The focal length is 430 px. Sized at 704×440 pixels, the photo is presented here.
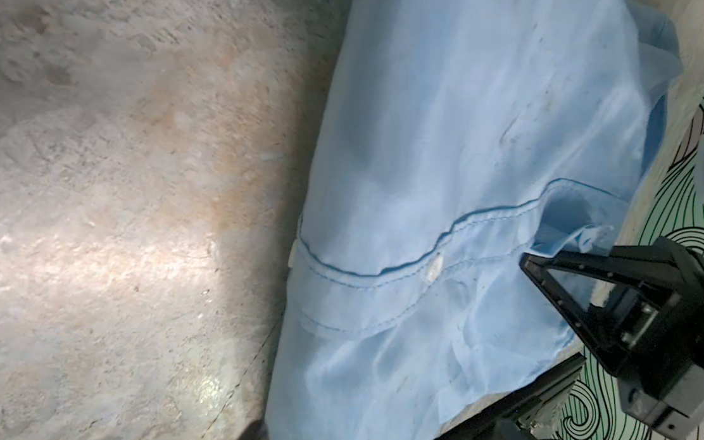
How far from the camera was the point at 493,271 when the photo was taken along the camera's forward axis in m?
0.250

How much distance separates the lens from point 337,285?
0.162m

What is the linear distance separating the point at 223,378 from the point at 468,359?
0.161 metres

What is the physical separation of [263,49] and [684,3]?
46.2 centimetres

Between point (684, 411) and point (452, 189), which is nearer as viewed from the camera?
point (452, 189)

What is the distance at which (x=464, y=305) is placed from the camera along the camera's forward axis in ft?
0.793

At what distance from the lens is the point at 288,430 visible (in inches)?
7.26

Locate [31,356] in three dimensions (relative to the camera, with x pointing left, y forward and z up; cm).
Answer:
(10.2, 14.6, -4.0)

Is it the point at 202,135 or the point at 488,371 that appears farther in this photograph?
the point at 488,371

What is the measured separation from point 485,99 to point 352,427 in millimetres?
140

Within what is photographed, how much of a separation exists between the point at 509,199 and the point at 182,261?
159 millimetres

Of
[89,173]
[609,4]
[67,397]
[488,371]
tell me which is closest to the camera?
[89,173]

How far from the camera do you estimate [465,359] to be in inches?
11.15

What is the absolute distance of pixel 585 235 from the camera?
0.832 feet

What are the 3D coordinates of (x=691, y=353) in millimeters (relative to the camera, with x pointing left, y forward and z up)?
(-169, 203, -62)

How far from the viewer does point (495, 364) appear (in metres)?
0.299

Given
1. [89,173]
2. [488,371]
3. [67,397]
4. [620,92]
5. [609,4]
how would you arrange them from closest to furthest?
[89,173] < [67,397] < [609,4] < [620,92] < [488,371]

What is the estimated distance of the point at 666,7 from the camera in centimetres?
36.6

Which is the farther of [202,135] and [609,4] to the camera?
[609,4]

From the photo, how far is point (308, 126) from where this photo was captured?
0.174 m

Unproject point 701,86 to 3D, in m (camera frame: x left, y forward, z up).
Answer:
(-0.496, 0.561, 0.178)

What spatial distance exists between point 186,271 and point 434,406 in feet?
0.541

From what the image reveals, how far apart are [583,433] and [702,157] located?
739 mm
